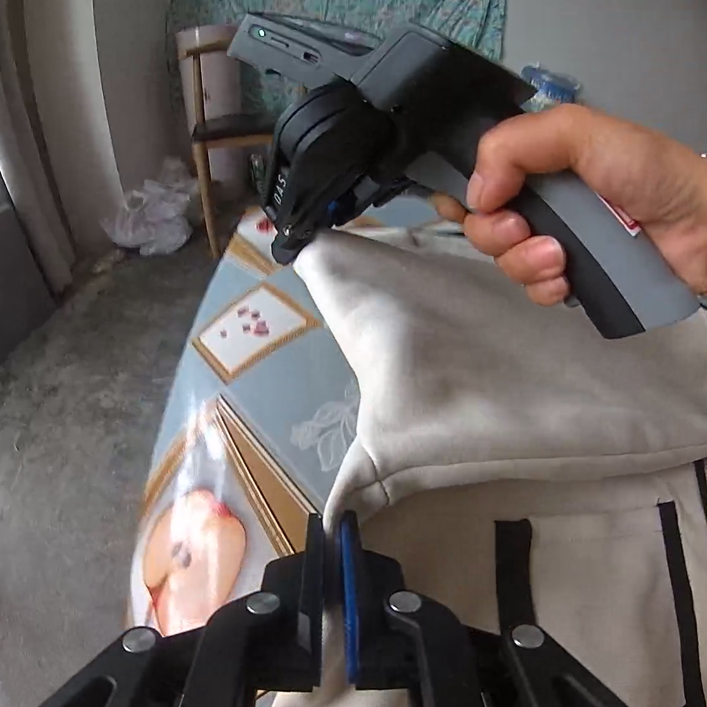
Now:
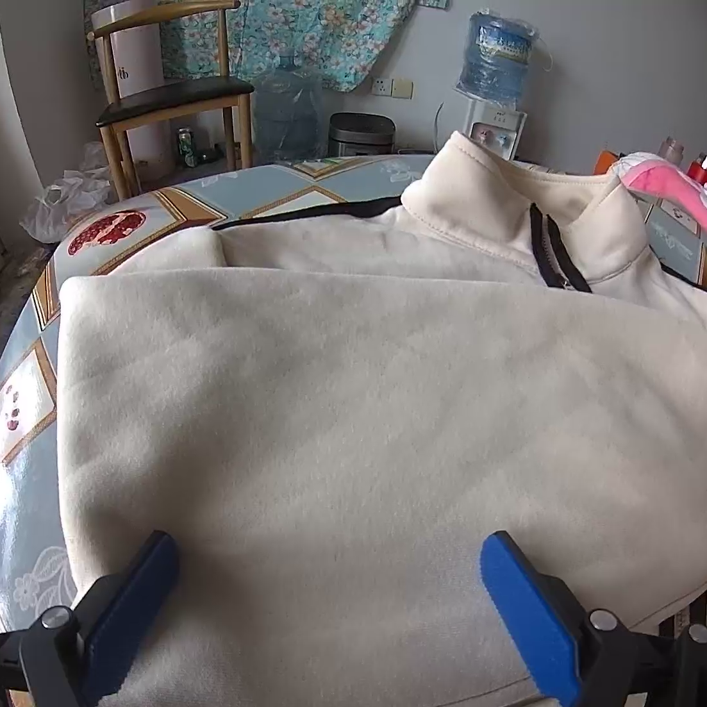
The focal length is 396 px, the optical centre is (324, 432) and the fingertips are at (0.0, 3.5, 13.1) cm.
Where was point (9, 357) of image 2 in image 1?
[224, 294]
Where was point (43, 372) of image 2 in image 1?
[281, 300]
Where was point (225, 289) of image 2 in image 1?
[432, 251]
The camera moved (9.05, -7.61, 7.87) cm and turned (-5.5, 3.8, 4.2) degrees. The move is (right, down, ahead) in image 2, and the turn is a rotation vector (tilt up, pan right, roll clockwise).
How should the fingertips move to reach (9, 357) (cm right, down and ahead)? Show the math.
In image 1: (224, 294)
Lens distortion: too large to triangulate
Depth ≈ 18.1 cm
Right of the camera ≈ -19.2 cm
Down from the camera ≈ -4.6 cm
Offset = (right, down, depth) - fingertips = (-19.2, -4.6, 18.1) - (0.0, 3.5, 13.1) = (-19.2, -8.1, 5.0) cm
Would closing now pinch that exact spot? no
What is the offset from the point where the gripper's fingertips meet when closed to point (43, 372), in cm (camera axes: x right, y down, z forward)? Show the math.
In image 1: (281, 300)
Lens distortion: too large to triangulate
Depth ≈ 16.1 cm
Right of the camera ≈ -14.2 cm
Down from the camera ≈ -3.1 cm
Offset = (right, down, depth) - fingertips = (-14.2, -3.1, 16.1) - (0.0, 3.5, 13.1) = (-14.2, -6.6, 3.0) cm
Would closing now pinch that exact spot? no
